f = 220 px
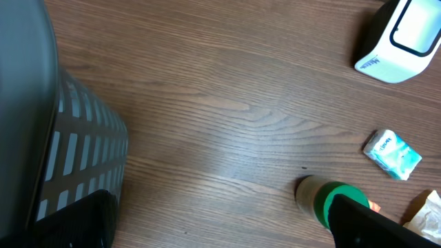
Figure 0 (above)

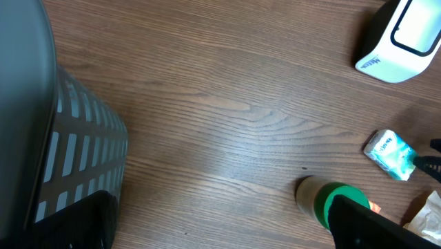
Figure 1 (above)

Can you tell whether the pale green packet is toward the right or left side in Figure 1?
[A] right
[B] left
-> [A] right
